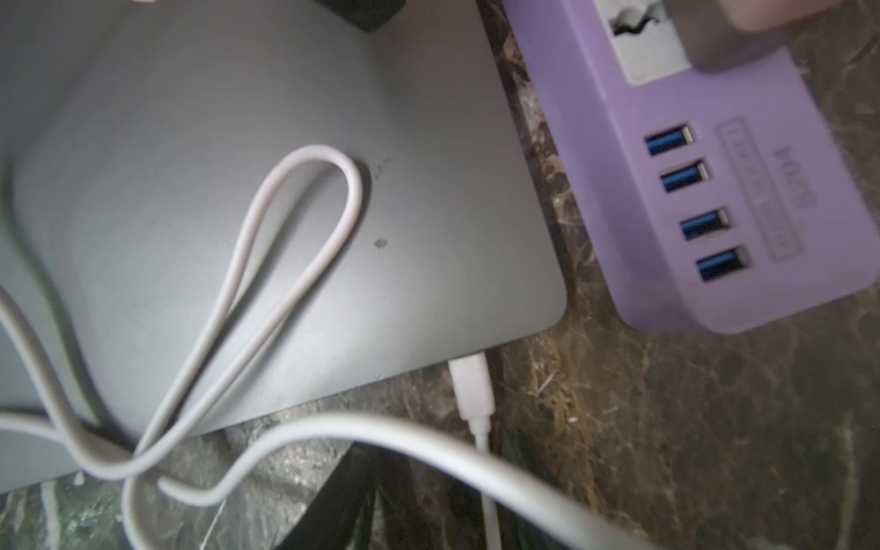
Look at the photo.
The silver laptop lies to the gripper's left.
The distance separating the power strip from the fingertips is 95 mm.
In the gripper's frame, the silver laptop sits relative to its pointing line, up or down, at 90 mm up.
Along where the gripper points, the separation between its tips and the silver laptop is 53 mm.
